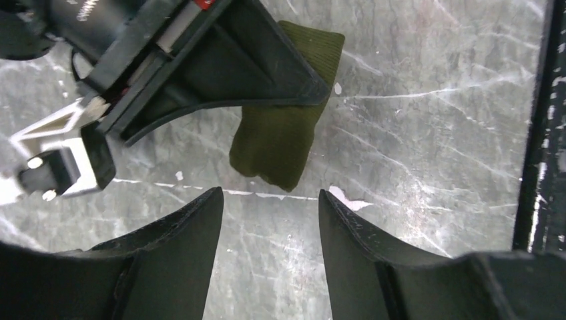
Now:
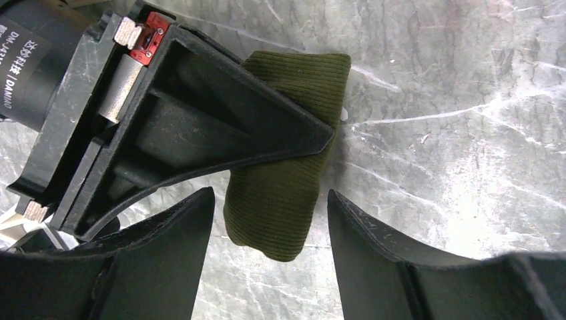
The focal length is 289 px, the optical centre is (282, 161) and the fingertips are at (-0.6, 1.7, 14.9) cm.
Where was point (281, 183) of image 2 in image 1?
[287, 125]
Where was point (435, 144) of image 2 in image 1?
[405, 117]
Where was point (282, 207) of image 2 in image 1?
[284, 145]
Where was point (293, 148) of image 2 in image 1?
[300, 97]
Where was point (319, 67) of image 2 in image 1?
[324, 40]
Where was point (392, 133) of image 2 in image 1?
[374, 107]
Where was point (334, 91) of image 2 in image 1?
[333, 60]
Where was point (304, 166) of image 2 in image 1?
[306, 114]
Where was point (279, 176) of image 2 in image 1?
[286, 119]
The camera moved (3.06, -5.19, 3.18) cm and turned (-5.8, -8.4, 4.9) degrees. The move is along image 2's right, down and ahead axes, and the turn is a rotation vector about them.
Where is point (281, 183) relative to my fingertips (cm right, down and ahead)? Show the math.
In image 1: (287, 125)
Lens distortion: small
Corrected for the turn = (287, 125) rotated by (5.8, 8.4, -4.9) degrees = (326, 92)
Shift in y = 92 - 183 = -91 px
Pixels from centre = 92 - 161 = -69 px
Depth = (focal length * move down - pixels from centre * move ahead) / shift = (289 * (-5.19) - (-69) * 3.18) / (-91) = (-1499.91 - (-219.42)) / (-91) = -1280.49 / (-91) = 14.1 cm
Right of the camera = (x - centre x) * depth / focal length = (281 - 282) * 14.1 / 289 = 0.0 cm
Down from the camera = (y - centre y) * depth / focal length = (183 - 161) * 14.1 / 289 = 1.1 cm
Offset = (right, down, depth) - fingertips = (0.0, 1.1, 14.1) - (-0.6, 1.7, 14.9) = (0.6, -0.6, -0.8) cm
Between the fingers? maybe
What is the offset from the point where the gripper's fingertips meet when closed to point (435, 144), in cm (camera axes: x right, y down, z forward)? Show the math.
In image 1: (405, 117)
Lens distortion: small
Corrected for the turn = (405, 117) rotated by (5.8, 8.4, -4.9) degrees = (456, 68)
Shift in y = 68 - 144 = -76 px
Pixels from centre = 68 - 161 = -93 px
Depth = (focal length * move down - pixels from centre * move ahead) / shift = (289 * (-5.19) - (-93) * 3.18) / (-76) = (-1499.91 - (-295.74)) / (-76) = -1204.17 / (-76) = 15.8 cm
Right of the camera = (x - centre x) * depth / focal length = (435 - 282) * 15.8 / 289 = 8.4 cm
Down from the camera = (y - centre y) * depth / focal length = (144 - 161) * 15.8 / 289 = -0.9 cm
Offset = (right, down, depth) - fingertips = (8.4, -0.9, 15.8) - (-0.6, 1.7, 14.9) = (9.0, -2.6, 0.9) cm
Between the fingers? no
